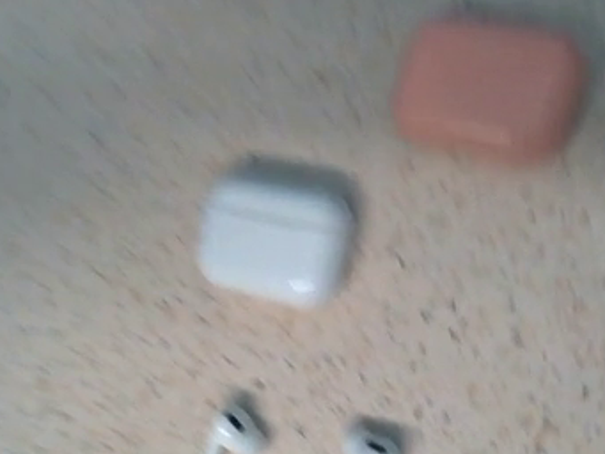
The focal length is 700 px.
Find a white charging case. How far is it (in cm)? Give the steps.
Location: (279, 226)
Endpoints: (205, 213), (350, 246)
Size in the image = sqrt((350 - 205)^2 + (246 - 213)^2) = 149 px
Physical size: about 5.7 cm
Depth = focal length * physical size / size in the image = 700 * 5.7 / 149 = 26.8 cm
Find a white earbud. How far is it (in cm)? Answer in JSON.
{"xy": [235, 431], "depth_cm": 26.1}
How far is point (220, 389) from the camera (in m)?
0.278
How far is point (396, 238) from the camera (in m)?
0.253
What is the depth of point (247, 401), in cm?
27.3
